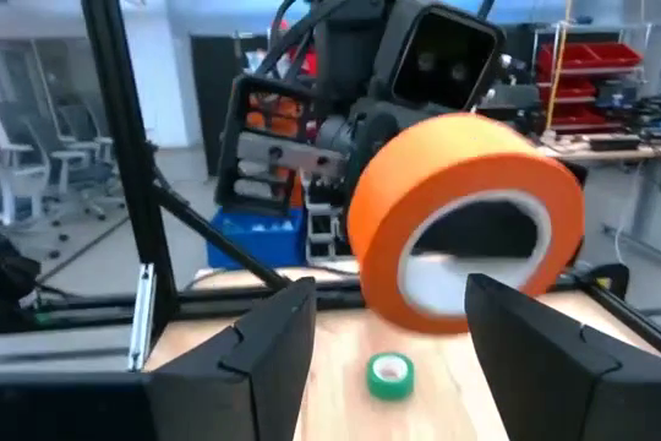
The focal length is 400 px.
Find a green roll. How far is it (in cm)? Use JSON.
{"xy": [389, 366], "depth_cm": 50.6}
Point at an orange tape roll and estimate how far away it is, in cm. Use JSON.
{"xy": [457, 163], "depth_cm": 9.2}
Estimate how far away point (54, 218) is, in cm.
332.1
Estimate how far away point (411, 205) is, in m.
0.097
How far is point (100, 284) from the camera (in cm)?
257.3
